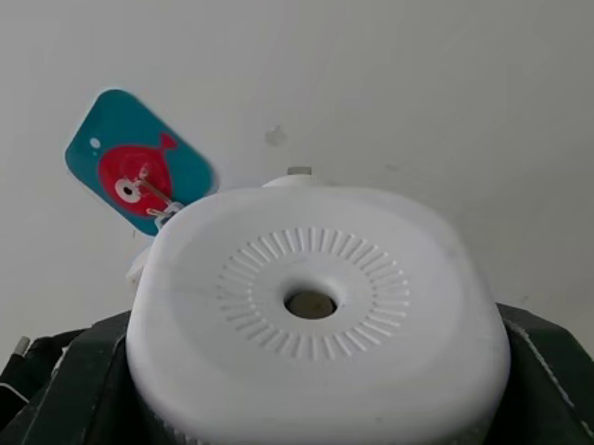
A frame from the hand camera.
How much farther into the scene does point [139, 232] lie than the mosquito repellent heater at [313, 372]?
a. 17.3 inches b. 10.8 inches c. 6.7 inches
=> b. 10.8 inches
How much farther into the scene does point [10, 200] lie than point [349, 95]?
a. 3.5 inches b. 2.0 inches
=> a. 3.5 inches
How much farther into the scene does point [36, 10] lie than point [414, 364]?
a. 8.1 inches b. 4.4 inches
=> a. 8.1 inches
